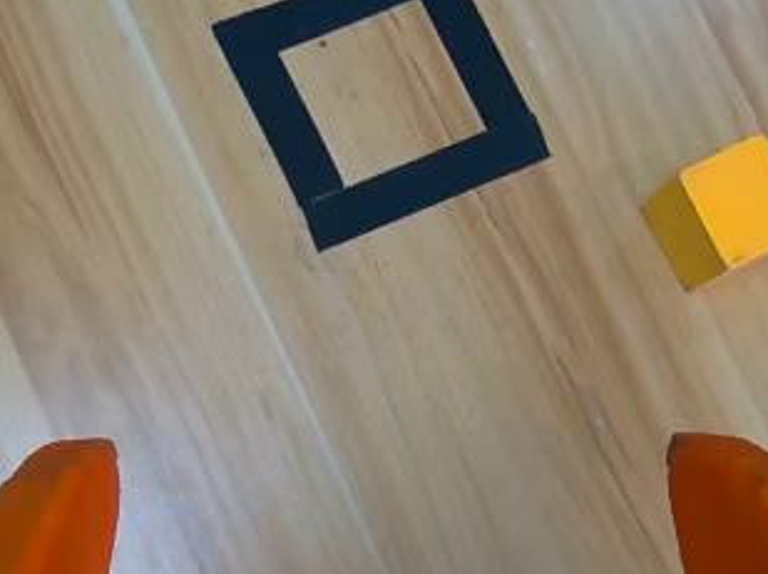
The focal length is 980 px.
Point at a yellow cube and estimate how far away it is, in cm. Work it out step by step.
Location: (731, 207)
Opposite edges: (701, 162), (750, 259)
Span in the image = √((750 - 701)² + (259 - 162)²) = 109 px
Real span ≈ 4.0 cm
Depth = focal length × real span / span in the image = 980 × 4.0 / 109 = 36.0 cm
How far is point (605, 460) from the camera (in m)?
0.378
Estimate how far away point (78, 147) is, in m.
0.375
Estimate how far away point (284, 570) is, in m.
0.363
